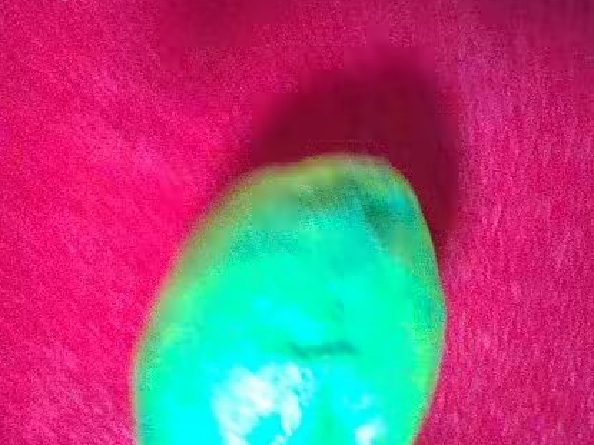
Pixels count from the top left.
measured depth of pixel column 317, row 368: 16.3 cm
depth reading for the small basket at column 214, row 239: not found
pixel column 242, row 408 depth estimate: 16.3 cm
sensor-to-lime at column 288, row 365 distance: 16.3 cm
